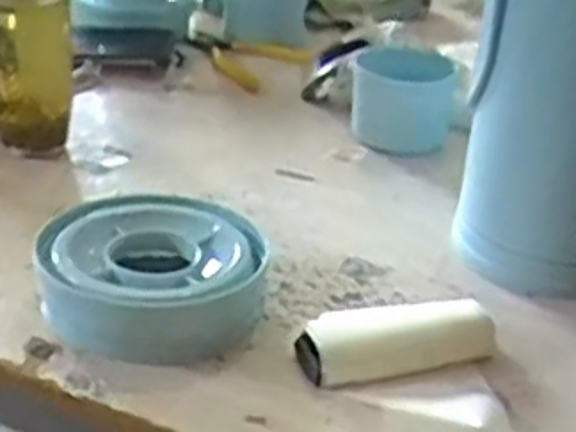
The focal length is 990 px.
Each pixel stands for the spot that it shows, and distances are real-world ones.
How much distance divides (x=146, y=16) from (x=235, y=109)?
8.69 inches

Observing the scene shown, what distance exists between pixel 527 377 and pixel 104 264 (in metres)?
0.295

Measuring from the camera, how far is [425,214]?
0.839 meters

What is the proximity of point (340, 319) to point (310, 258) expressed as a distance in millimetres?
130

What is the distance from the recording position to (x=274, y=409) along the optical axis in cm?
61.7

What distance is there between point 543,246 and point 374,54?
0.393 metres

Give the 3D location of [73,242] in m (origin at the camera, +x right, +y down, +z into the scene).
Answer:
(-0.144, 0.018, 0.677)

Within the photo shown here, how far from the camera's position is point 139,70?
1089 millimetres

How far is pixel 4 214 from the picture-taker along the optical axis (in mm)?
814

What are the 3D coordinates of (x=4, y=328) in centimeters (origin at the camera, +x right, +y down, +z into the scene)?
(-18.8, 7.4, 66.9)

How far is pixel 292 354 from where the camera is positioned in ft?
2.186

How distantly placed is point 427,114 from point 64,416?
51.0cm

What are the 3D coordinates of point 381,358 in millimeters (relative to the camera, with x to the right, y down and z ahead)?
(61, 93, 644)

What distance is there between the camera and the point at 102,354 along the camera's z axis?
25.49 inches

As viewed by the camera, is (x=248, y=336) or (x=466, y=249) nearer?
(x=248, y=336)

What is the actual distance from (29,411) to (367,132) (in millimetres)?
489

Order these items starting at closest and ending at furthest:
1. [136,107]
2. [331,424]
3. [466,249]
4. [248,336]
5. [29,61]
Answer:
[331,424] → [248,336] → [466,249] → [29,61] → [136,107]

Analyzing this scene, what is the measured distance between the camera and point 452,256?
77.3 cm

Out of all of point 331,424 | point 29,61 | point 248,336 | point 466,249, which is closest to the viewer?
point 331,424

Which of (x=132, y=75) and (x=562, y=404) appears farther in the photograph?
(x=132, y=75)

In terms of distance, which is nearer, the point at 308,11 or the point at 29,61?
the point at 29,61

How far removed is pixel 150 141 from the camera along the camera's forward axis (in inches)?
37.12

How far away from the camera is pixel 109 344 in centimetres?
64.2
